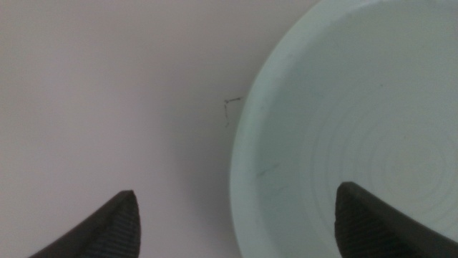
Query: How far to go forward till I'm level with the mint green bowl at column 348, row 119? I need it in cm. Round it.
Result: approximately 6 centimetres
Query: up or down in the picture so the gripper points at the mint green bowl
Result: up
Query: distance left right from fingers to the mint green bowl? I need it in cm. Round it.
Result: right: 6 centimetres
